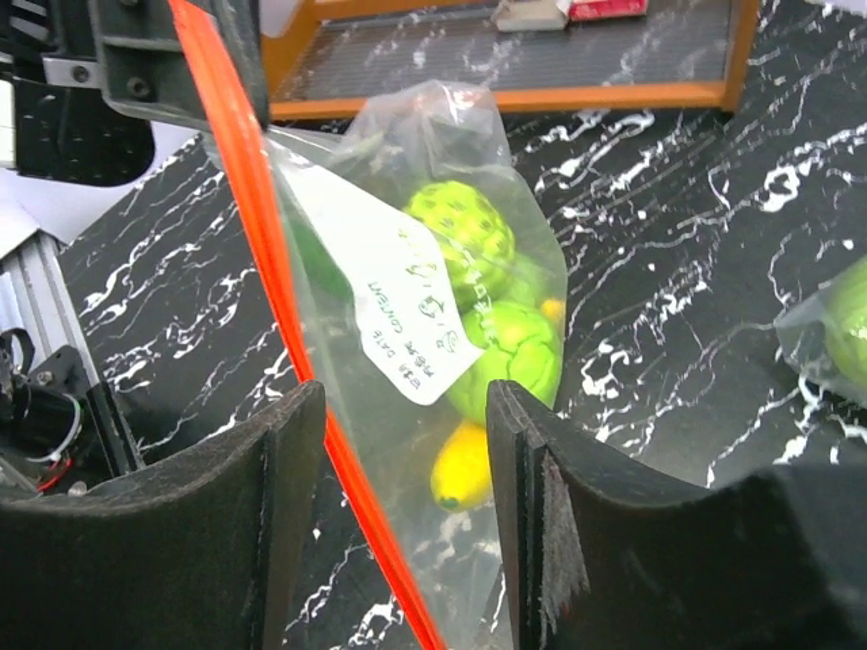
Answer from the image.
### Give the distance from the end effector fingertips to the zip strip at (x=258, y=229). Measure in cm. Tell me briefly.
Straight-line range from the fingertips to the zip strip at (x=258, y=229): 6.5 centimeters.

